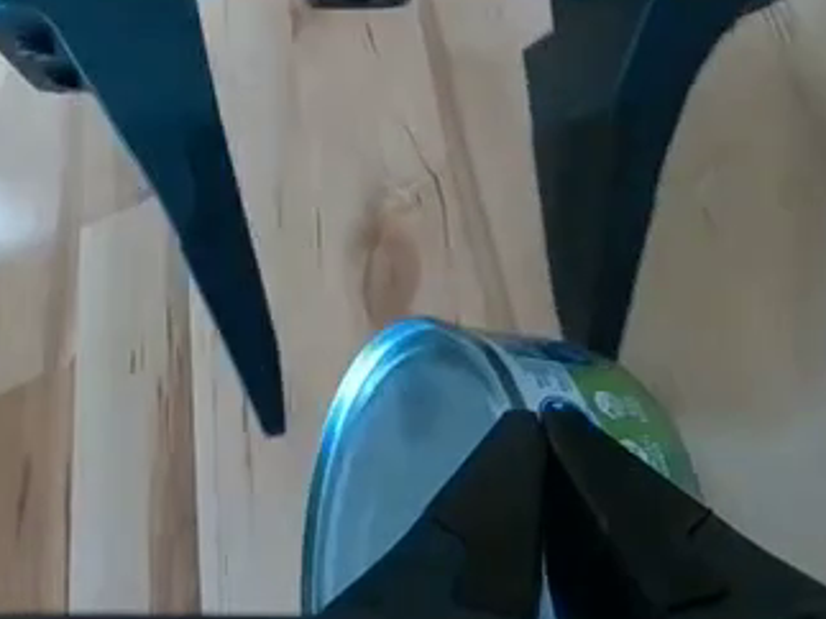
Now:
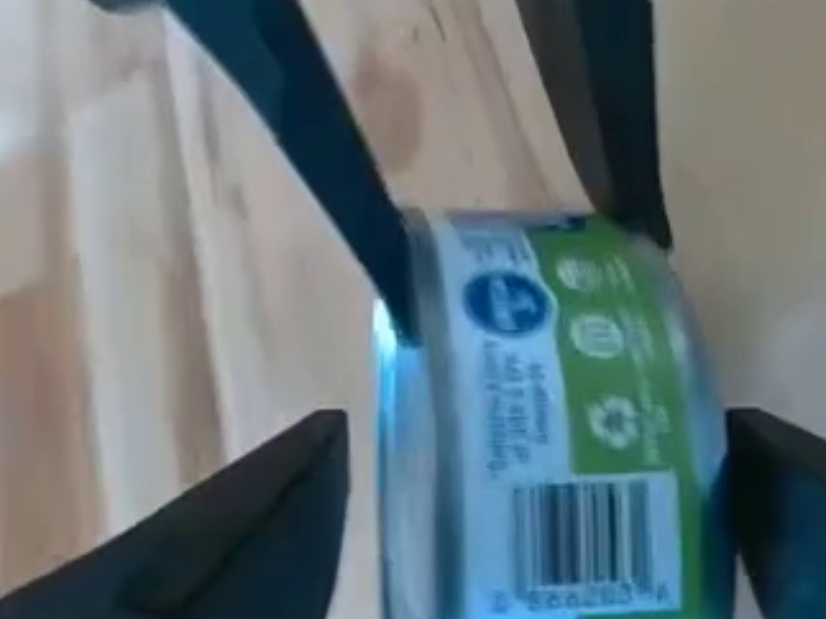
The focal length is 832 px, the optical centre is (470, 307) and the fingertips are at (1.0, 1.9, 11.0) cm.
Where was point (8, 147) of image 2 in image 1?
[22, 245]
